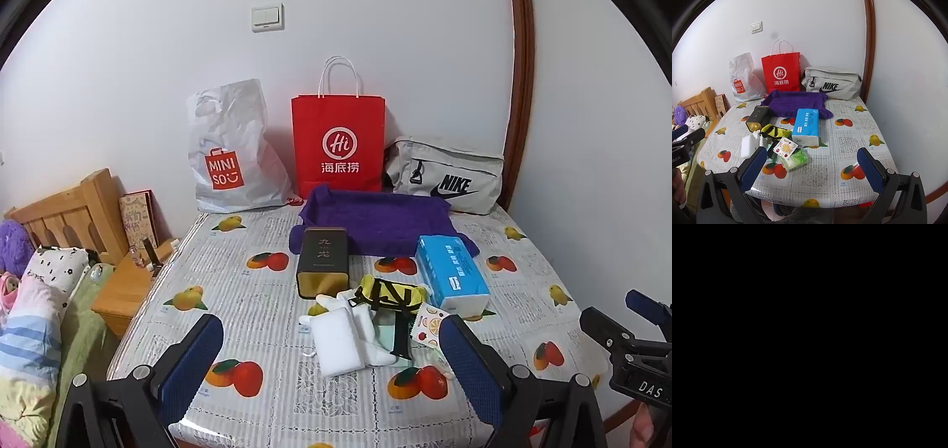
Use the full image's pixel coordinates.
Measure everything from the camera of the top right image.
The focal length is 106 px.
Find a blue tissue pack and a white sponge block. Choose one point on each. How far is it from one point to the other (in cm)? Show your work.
Blue tissue pack: pixel (806, 126), depth ≈ 36.4 cm
White sponge block: pixel (749, 145), depth ≈ 29.8 cm
Gap in the image plane ≈ 19.9 cm
Depth gap = 36.4 − 29.8 = 6.6 cm
Distance = √(gap in the image plane² + depth gap²) = √(19.9² + 6.6²) = 21.0 cm
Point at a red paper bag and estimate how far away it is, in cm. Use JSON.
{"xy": [782, 73], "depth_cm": 60.3}
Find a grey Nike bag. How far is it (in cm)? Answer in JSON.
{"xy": [830, 84], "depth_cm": 59.7}
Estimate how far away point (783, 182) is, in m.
0.257
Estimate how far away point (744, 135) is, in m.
0.402
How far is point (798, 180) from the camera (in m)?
0.267
